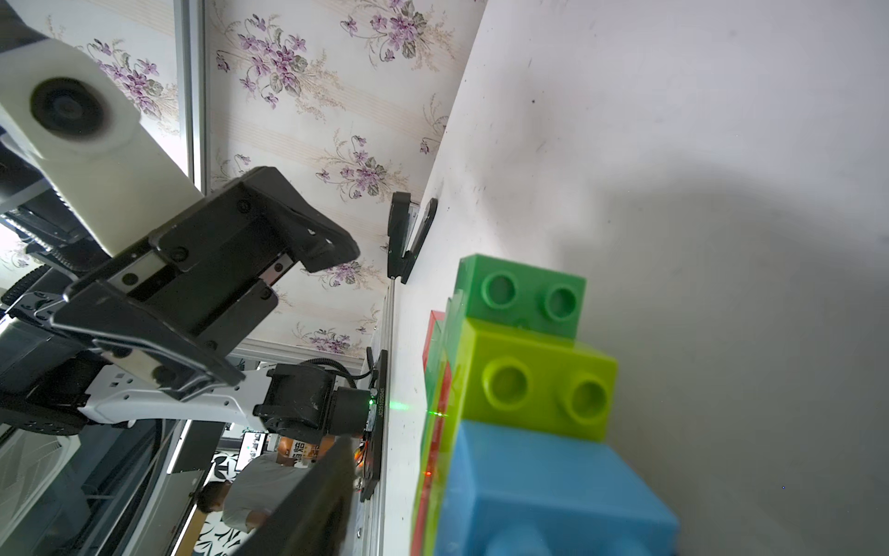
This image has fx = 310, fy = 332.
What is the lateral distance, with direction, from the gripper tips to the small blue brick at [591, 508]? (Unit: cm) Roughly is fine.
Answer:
2 to the right
